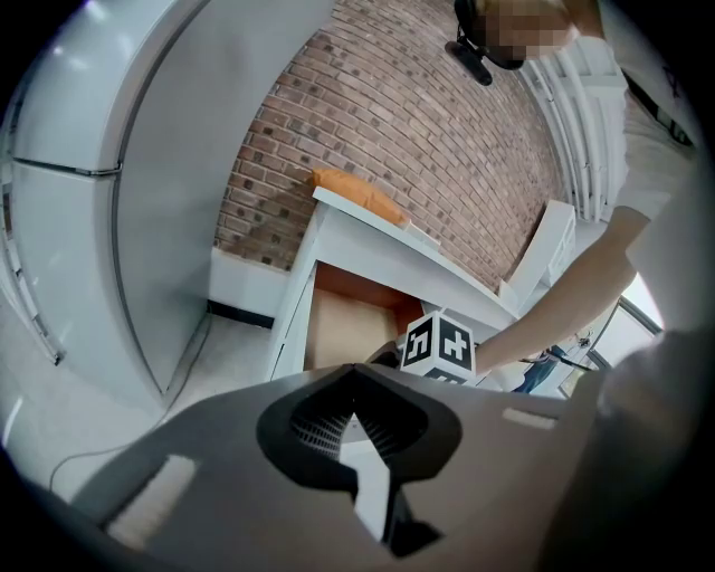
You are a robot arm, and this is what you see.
| Distance (the brick wall at <448, 146>, pixel <344, 242>) | 95 cm |
| the brick wall at <448, 146> camera distance | 68 cm |
| pixel <218, 230> distance to camera | 62 cm |
| camera-to-pixel <413, 362> distance | 16 cm |
| straight-line distance pixel <448, 199> to pixel <218, 230> | 120 cm |
| camera proximity pixel <448, 199> vs pixel <344, 242> | pixel <344, 242> |
